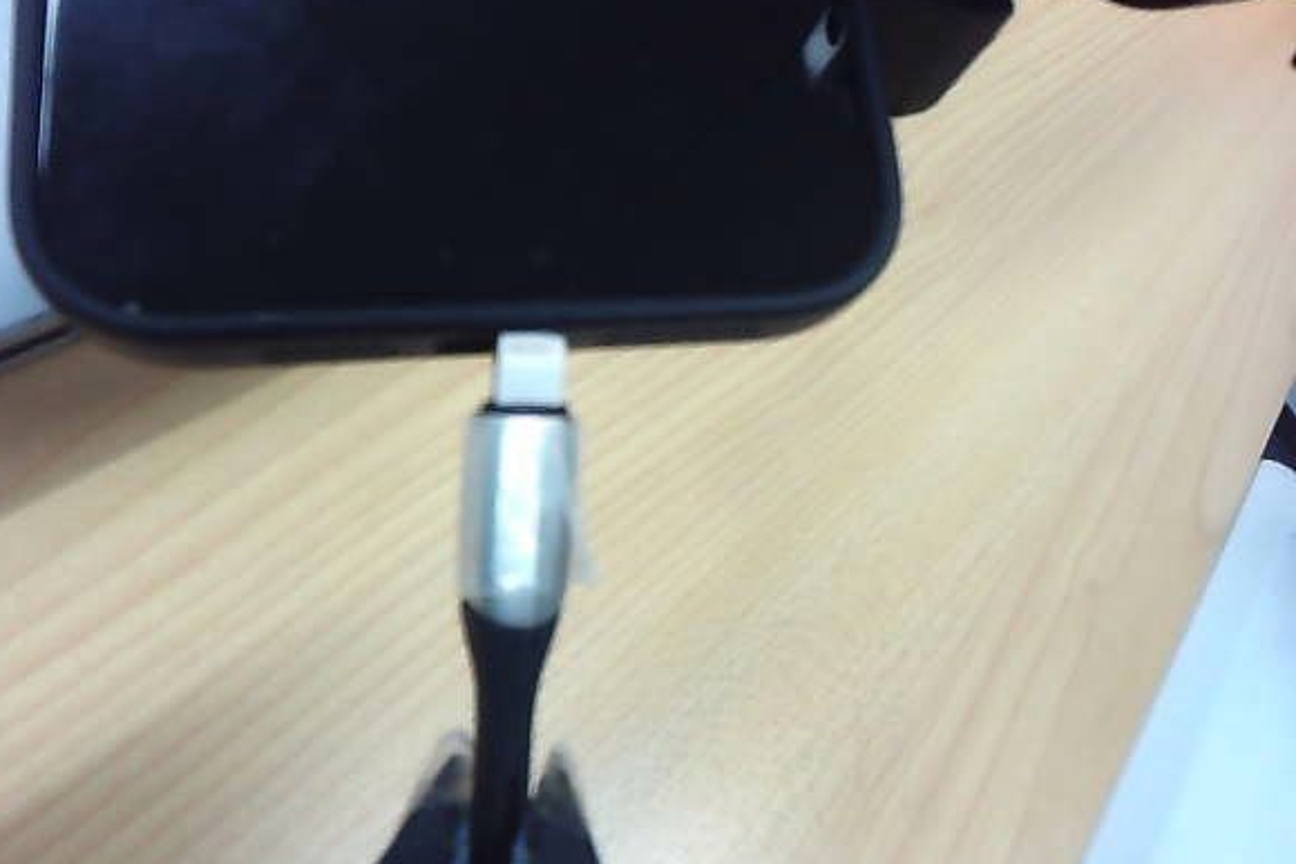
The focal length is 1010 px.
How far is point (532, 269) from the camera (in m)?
0.09
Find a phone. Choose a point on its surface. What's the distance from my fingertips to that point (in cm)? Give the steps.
Where the fingertips would meet: at (500, 790), depth ≈ 9.5 cm
Phone: at (450, 94), depth ≈ 8.9 cm
Ahead = object depth - fingertip depth = 8.9 - 9.5 = -0.6 cm
Right of the fingertips ≈ -0.4 cm
Down from the fingertips ≈ -6.3 cm
Straight-line distance = sqrt(ahead^2 + right^2 + down^2) = sqrt((-0.6)^2 + (-0.4)^2 + (-6.3)^2) = 6.3 cm
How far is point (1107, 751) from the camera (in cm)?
24.3
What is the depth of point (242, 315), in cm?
8.2
